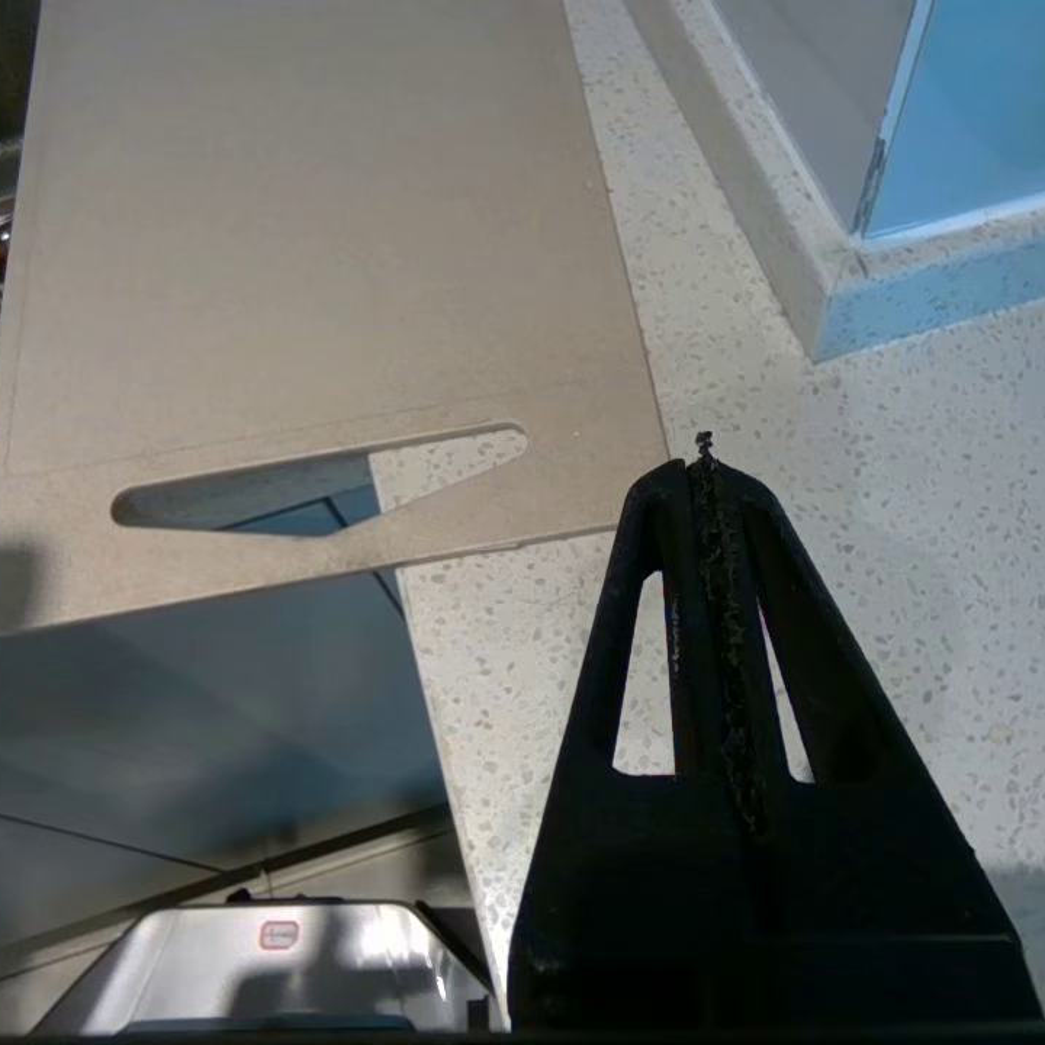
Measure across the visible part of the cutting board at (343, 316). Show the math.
Real span ≈ 25.1 cm
Edge pixels: (3, 316), (634, 316)
Span in pixels = 634 - 3 = 631 px
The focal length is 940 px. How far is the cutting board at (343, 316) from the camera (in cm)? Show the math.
Depth = focal length * real span / span in pixels = 940 * 25.1 / 631 = 37.4 cm
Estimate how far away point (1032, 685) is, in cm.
29.4
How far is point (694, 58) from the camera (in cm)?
35.7
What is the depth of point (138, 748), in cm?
56.9
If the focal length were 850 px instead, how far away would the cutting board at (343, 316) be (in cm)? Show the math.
Depth = focal length * real span / span in pixels = 850 * 25.1 / 631 = 33.8 cm
